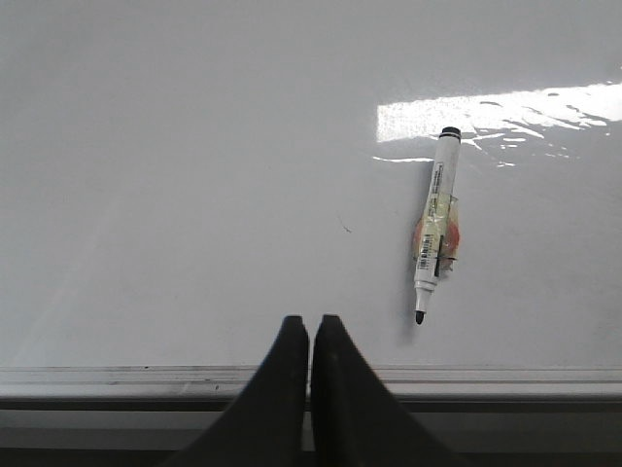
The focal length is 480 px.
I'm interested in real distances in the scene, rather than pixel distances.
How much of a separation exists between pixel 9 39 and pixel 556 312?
1.620 ft

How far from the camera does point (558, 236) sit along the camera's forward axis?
13.31 inches

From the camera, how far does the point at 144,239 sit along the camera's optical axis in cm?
35.5

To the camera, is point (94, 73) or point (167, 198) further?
point (94, 73)

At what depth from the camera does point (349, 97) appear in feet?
1.269

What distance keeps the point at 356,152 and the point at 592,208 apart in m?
0.173

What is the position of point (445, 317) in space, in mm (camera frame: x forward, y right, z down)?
(323, 90, 69)

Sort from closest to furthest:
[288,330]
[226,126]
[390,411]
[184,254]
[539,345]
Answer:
[390,411] → [288,330] → [539,345] → [184,254] → [226,126]

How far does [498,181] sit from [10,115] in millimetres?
392

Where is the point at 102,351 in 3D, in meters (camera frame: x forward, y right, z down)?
(0.328, -0.142, 0.093)

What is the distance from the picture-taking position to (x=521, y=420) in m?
0.302

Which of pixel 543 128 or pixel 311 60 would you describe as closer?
pixel 543 128

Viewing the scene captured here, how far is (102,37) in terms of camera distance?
42.2cm

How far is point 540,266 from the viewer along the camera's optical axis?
33.2 centimetres

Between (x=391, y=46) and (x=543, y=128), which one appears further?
(x=391, y=46)

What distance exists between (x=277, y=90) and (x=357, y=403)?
1.129 ft

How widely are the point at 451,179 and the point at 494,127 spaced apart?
71mm

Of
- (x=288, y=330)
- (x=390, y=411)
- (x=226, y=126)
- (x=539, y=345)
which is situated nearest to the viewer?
(x=390, y=411)

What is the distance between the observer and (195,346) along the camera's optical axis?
326 millimetres

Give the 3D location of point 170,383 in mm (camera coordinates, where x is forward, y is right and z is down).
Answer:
(317, -93, 111)

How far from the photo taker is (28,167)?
0.381 m

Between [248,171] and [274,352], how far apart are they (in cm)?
28.8

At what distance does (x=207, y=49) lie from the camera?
41.2 centimetres
